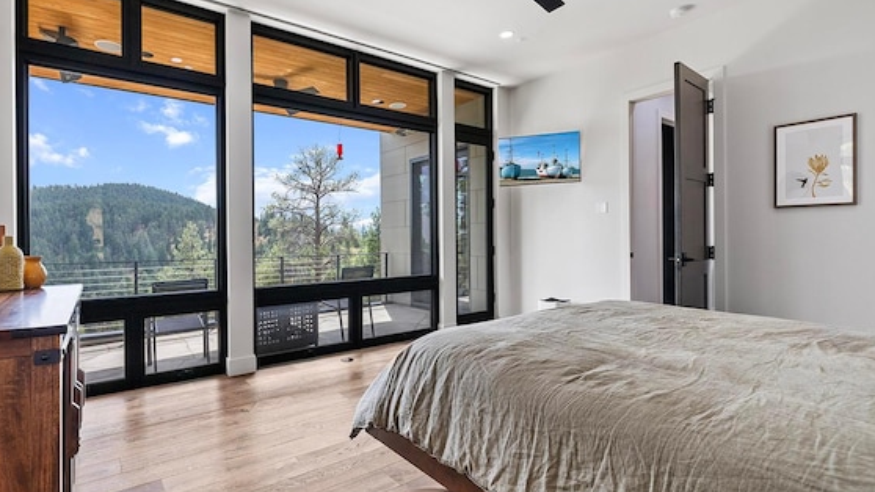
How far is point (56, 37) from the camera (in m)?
3.062
